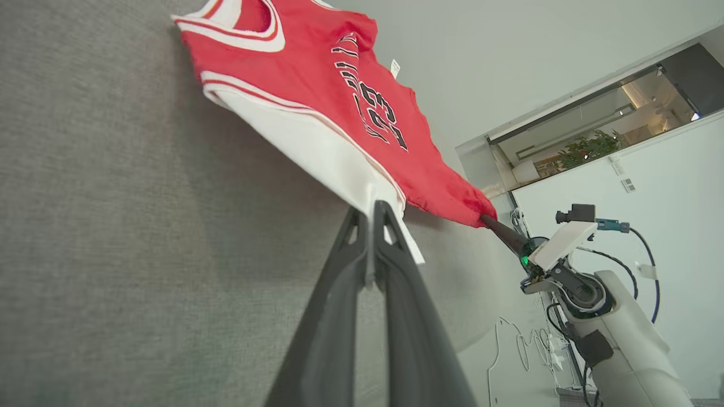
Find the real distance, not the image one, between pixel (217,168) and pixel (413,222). 24.6 cm
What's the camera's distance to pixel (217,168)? 16.8 cm
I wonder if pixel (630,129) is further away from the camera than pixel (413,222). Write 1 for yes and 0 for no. 1
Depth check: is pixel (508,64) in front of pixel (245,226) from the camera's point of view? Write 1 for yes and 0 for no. 0
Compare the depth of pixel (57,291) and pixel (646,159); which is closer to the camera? Pixel (57,291)
